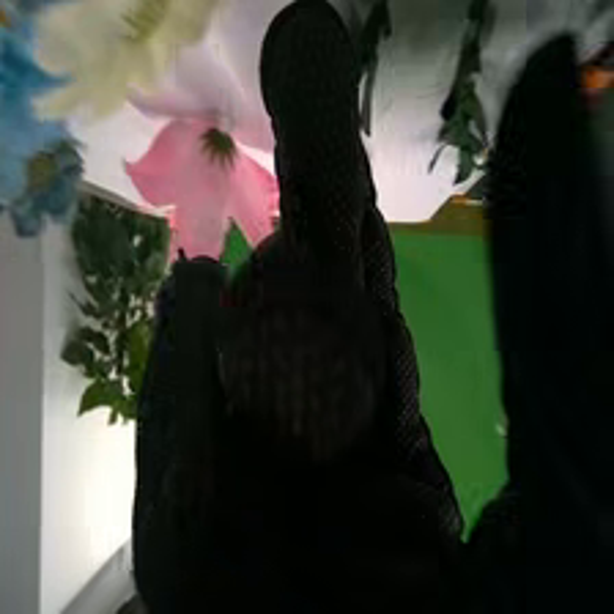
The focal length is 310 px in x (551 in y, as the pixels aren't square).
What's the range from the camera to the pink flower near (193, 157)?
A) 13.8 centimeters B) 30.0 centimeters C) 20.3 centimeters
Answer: A
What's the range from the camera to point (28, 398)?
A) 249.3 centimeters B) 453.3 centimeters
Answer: A
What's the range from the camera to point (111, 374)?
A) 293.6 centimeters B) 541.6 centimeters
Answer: A
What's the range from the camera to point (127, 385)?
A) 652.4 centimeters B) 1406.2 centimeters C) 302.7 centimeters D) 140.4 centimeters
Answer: C
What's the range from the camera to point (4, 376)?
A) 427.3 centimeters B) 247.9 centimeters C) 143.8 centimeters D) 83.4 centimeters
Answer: B
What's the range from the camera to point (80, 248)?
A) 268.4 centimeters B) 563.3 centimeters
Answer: A
